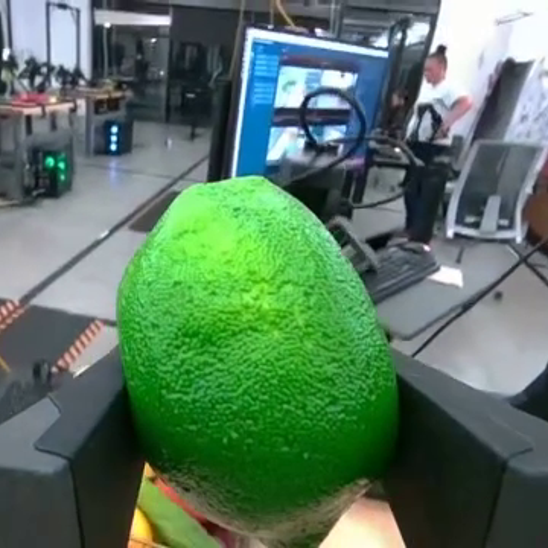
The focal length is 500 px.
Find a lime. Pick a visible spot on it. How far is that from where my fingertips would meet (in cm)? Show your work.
Where the fingertips would meet: pixel (256, 365), depth ~ 11.0 cm
Lime: pixel (256, 353), depth ~ 7.5 cm
Forward = object depth - fingertip depth = 7.5 - 11.0 = -3.5 cm
Right of the fingertips ~ -0.3 cm
Down from the fingertips ~ -0.8 cm
Total distance = sqrt(forward**2 + right**2 + down**2) = sqrt((-3.5)**2 + (-0.3)**2 + (-0.8)**2) = 3.6 cm
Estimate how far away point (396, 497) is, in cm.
8.8
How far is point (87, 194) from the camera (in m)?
4.975
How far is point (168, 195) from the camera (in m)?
5.042
